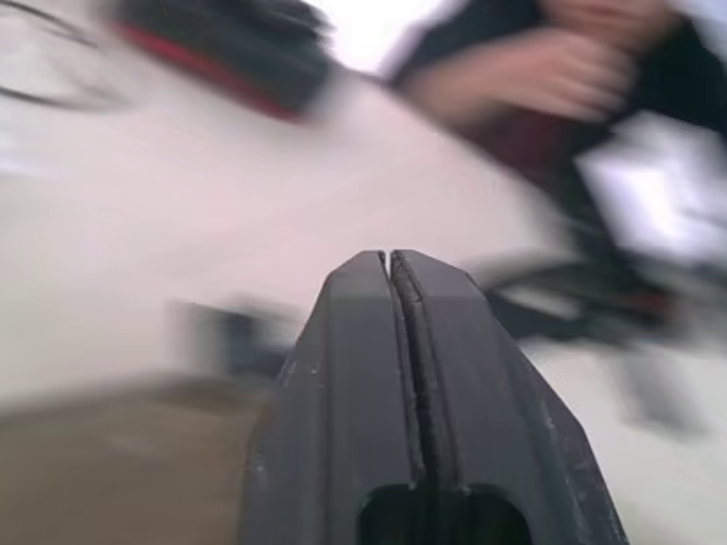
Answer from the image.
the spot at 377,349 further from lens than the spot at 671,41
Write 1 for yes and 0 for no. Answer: 0
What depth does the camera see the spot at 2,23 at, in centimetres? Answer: The photo places the spot at 2,23 at a depth of 48.3 cm.
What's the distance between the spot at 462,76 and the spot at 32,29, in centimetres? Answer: The segment joining the spot at 462,76 and the spot at 32,29 has a length of 53.7 cm.
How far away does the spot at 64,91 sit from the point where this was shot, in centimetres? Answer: From the viewpoint of this photo, the spot at 64,91 is 44.9 cm away.
